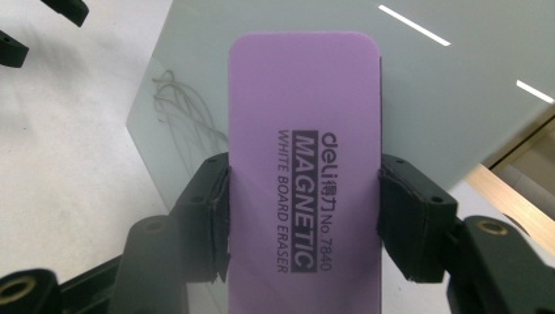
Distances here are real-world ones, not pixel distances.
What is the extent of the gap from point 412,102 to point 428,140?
0.052 feet

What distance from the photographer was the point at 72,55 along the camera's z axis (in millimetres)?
307

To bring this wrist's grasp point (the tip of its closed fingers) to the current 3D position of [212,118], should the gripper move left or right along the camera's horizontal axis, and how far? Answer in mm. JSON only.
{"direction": "left", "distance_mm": 49}

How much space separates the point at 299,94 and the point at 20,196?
0.21 metres

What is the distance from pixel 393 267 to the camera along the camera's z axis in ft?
0.74

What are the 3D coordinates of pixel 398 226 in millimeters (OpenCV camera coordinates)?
(33, 19, 77)

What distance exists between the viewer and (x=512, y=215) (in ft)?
1.06

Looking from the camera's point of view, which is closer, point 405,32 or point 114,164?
point 405,32

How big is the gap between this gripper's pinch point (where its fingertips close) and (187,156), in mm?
108

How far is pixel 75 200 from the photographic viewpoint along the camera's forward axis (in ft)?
0.65

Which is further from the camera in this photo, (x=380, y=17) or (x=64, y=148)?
(x=64, y=148)

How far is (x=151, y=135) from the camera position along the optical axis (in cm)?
22.7

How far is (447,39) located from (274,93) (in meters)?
0.07

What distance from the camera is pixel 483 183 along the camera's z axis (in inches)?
14.02

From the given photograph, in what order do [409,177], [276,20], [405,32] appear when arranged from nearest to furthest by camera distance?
[409,177] < [405,32] < [276,20]

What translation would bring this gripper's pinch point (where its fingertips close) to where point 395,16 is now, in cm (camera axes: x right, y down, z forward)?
(3.9, -6.4, 0.3)

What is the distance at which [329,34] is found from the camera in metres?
0.08

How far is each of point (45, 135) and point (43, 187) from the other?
0.06m

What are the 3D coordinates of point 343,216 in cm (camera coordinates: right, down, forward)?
(2.0, 1.8, 8.6)

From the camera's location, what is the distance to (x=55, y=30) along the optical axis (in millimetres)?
329

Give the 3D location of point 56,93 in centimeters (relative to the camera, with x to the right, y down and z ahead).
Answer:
(-20.4, -5.9, 26.2)

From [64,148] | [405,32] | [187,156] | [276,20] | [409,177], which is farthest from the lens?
[64,148]

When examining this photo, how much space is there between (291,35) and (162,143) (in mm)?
161

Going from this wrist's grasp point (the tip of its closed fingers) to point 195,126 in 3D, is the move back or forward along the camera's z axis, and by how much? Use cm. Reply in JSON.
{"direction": "forward", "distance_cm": 7.6}

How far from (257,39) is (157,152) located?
16.3 cm

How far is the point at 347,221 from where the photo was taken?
0.282 feet

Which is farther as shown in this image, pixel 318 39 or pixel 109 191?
pixel 109 191
